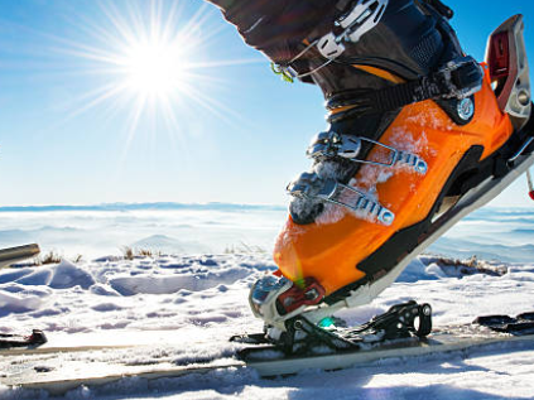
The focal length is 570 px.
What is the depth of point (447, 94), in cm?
55.2
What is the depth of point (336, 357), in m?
0.479
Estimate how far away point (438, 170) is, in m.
0.554
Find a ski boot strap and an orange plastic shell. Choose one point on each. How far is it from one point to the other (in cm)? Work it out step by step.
Ski boot strap: pixel (418, 90), depth ≈ 54.6 cm
Orange plastic shell: pixel (390, 189), depth ≈ 53.3 cm
Gap in the image plane ≈ 10.0 cm
Depth gap = 54.6 - 53.3 = 1.3 cm
Total distance = sqrt(gap in the image plane^2 + depth gap^2) = sqrt(10.0^2 + 1.3^2) = 10.1 cm
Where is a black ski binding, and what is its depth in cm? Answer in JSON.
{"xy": [344, 336], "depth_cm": 53.5}
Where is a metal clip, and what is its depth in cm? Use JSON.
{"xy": [355, 148], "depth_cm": 53.1}
